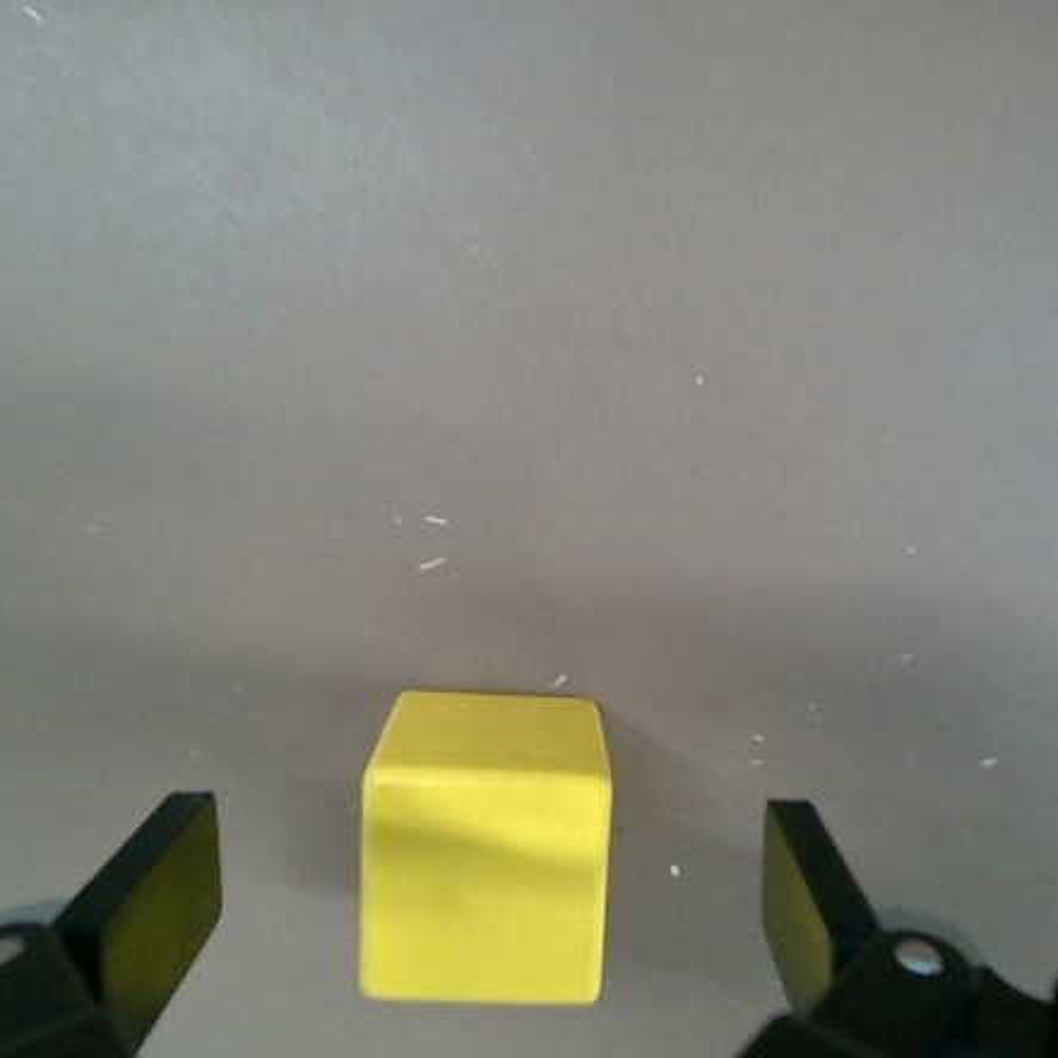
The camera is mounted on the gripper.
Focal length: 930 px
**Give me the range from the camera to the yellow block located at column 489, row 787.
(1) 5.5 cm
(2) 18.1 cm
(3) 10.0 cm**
2

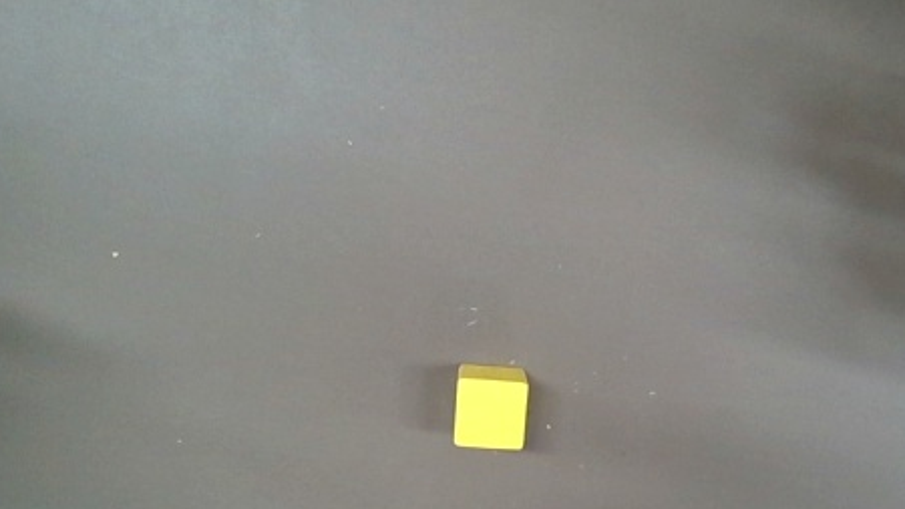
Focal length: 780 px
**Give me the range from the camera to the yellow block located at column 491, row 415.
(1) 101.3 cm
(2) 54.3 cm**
2

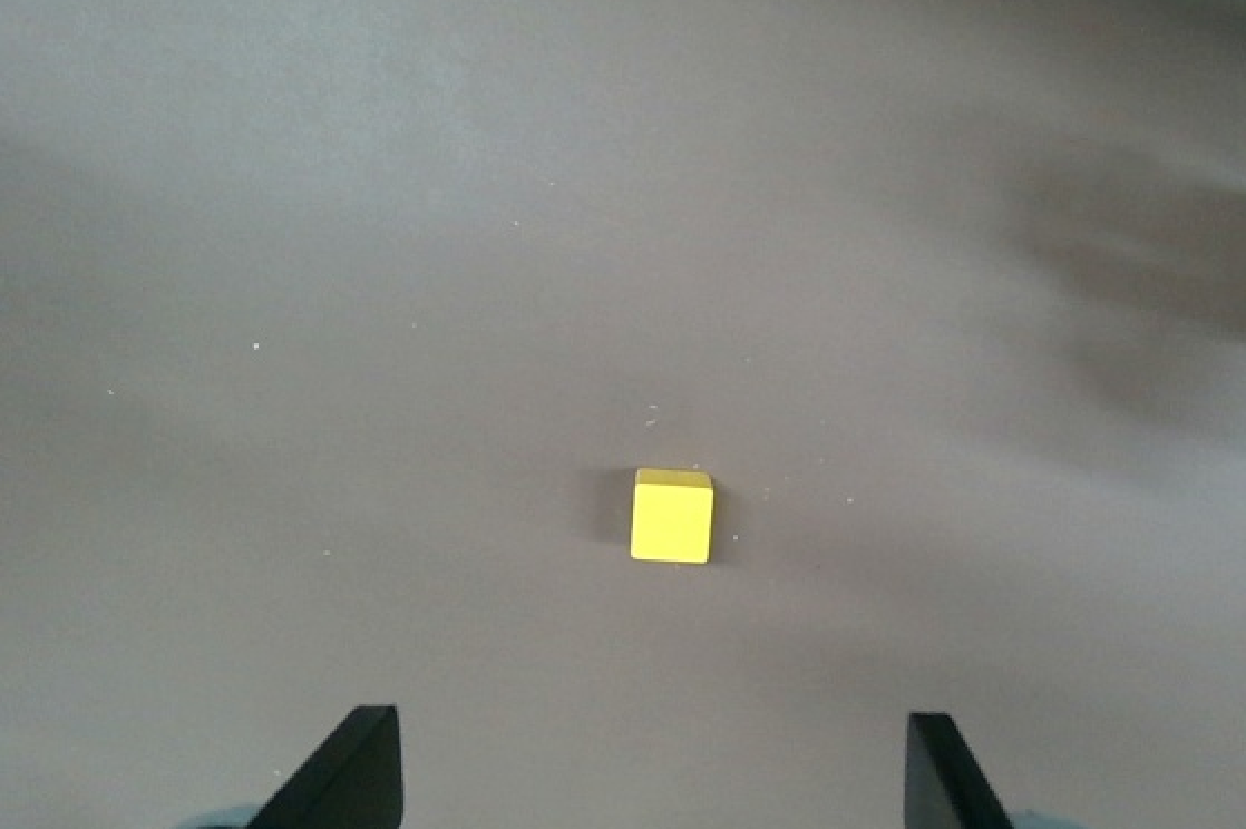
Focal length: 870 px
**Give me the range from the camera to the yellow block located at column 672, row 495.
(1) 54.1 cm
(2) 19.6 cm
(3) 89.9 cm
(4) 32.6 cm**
1

